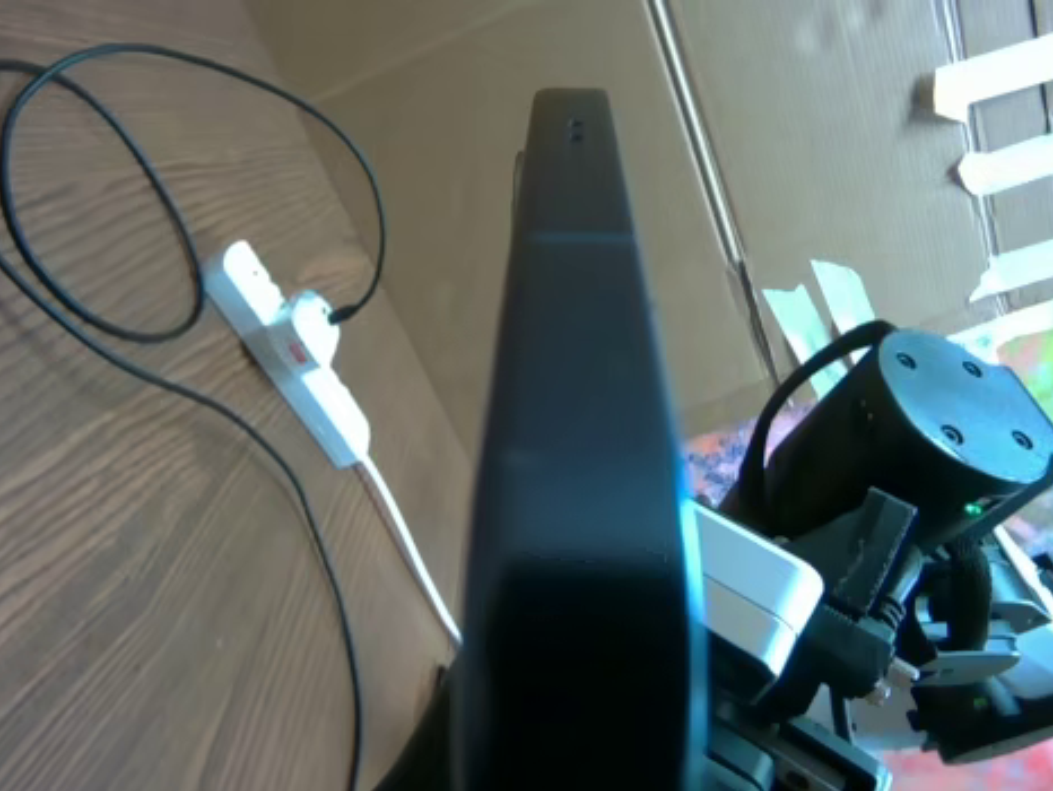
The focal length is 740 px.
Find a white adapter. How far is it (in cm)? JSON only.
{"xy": [283, 326], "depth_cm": 54.8}
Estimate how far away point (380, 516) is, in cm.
68.7
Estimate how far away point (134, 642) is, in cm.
35.8
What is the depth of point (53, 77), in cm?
45.8
